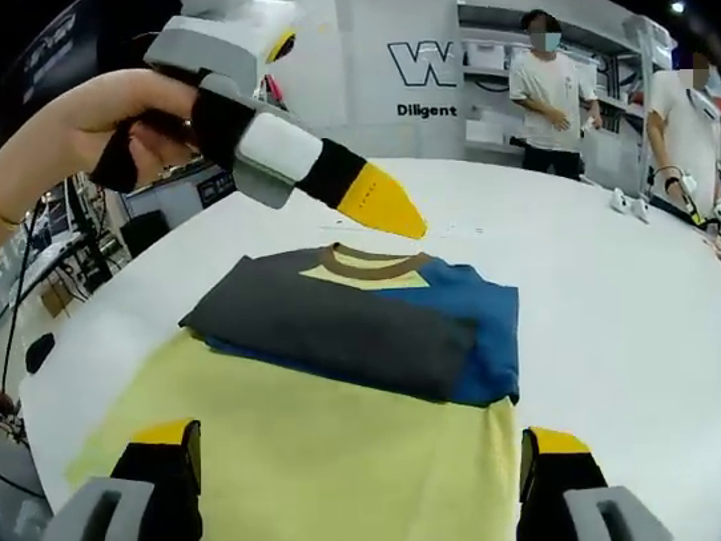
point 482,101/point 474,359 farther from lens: point 482,101
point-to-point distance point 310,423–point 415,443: 7.6 centimeters
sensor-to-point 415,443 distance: 15.6 centimeters
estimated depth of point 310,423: 17.7 centimeters
